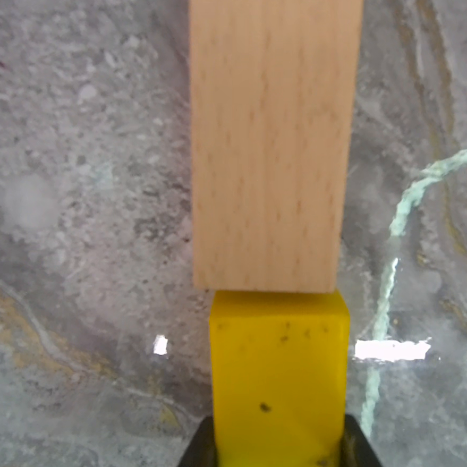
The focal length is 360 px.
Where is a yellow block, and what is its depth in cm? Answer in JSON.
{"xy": [278, 336], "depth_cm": 7.4}
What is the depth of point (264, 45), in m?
0.061
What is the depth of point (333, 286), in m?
0.073
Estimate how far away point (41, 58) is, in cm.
7.3
